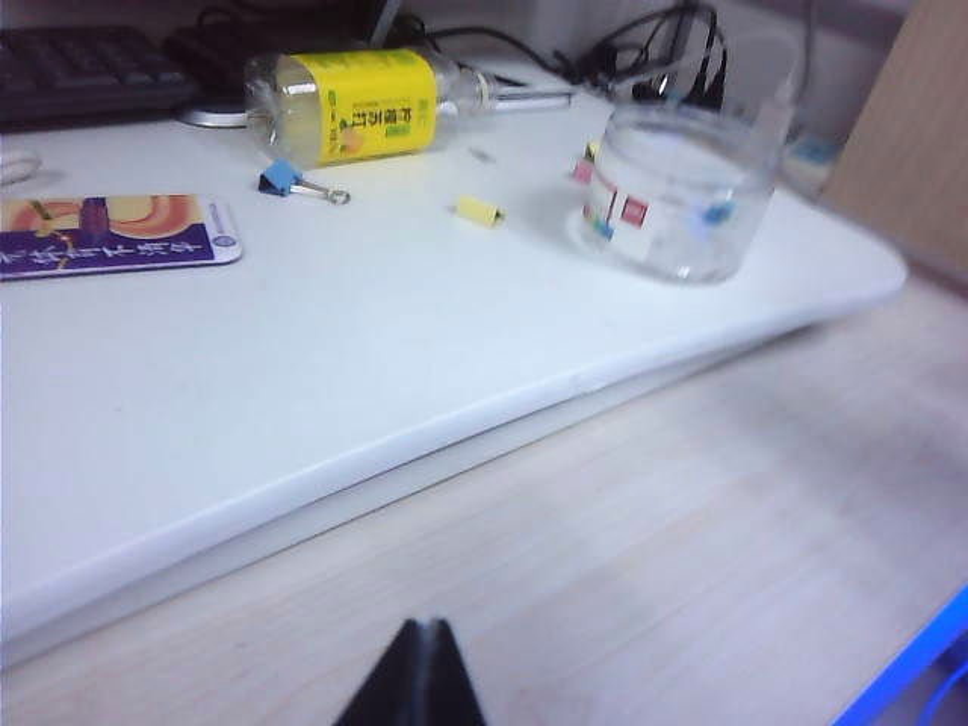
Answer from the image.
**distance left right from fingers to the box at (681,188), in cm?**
10.2 centimeters right

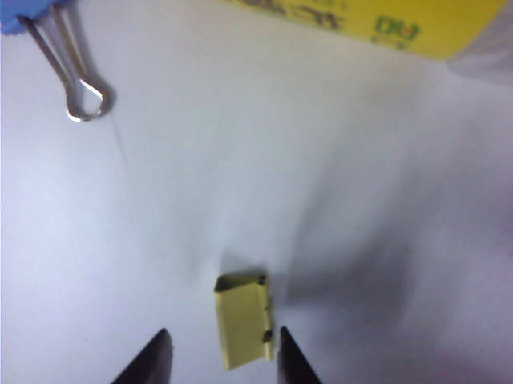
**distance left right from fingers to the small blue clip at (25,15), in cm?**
6.2 centimeters left

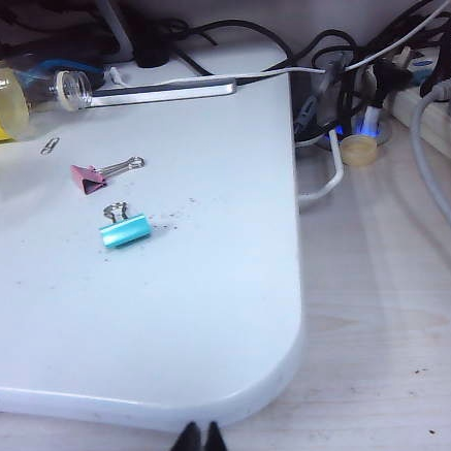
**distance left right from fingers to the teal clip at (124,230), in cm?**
6.4 centimeters left

